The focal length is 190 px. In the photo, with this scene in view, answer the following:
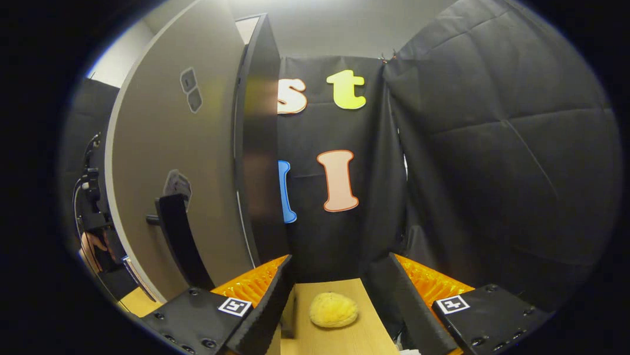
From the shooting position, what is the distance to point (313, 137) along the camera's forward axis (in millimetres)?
884

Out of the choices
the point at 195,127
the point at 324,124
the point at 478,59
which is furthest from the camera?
the point at 324,124

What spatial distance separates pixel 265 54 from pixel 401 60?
0.697m

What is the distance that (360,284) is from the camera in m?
0.745

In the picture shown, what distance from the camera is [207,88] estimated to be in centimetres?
21.4

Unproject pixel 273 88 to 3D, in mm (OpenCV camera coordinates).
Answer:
(-146, -327, 554)

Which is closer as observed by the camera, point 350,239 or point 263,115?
point 263,115

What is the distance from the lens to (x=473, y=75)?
32.6 cm

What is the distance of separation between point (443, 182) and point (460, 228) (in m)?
0.199

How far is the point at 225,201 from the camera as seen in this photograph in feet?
0.917

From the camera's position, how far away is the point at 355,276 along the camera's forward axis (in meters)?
0.905

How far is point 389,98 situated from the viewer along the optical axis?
87.6 cm

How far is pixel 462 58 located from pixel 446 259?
0.812 meters

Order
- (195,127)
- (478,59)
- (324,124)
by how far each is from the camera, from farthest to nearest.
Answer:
(324,124) > (478,59) > (195,127)

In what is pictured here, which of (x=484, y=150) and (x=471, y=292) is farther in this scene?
(x=484, y=150)

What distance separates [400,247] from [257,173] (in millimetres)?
785

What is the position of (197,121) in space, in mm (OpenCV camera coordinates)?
(-156, -81, 204)

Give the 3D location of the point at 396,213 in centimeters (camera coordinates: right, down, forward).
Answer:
(38.2, 19.5, 82.3)

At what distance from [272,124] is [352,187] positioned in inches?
20.45

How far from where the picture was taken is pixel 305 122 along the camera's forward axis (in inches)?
34.71

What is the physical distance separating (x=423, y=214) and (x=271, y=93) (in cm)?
77.0

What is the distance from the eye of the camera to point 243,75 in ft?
1.021
